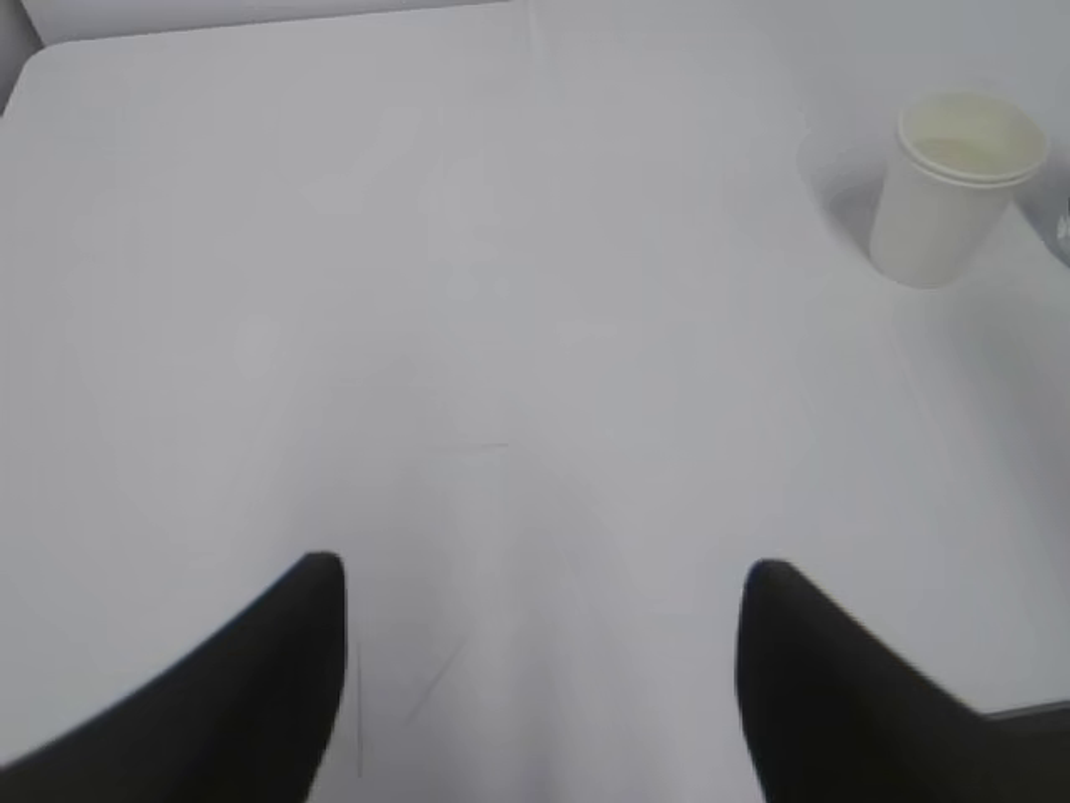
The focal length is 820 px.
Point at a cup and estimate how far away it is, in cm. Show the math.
Position in the image: (953, 184)
Edge pixels: (895, 147), (995, 225)
Apparent span = √((995 − 895)² + (225 − 147)²) = 127 px
Real span ≈ 6.6 cm
Depth = focal length × real span ÷ apparent span = 820 × 6.6 ÷ 127 = 42.6 cm
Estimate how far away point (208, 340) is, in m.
0.447
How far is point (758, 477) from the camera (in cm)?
38.8
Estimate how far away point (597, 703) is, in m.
0.327
